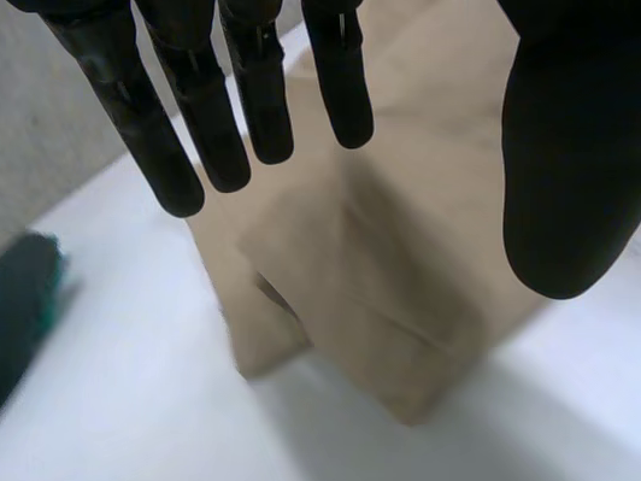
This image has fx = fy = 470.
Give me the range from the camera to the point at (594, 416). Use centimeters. Its depth is about 16.2 cm.
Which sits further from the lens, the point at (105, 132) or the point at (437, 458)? Looks like the point at (105, 132).
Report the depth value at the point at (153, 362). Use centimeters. Estimated at 28.6 cm.
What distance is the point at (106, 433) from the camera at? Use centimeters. About 25.9 cm from the camera.
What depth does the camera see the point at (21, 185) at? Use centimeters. The point at (21, 185) sits about 65.3 cm away.
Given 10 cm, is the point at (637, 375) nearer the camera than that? no
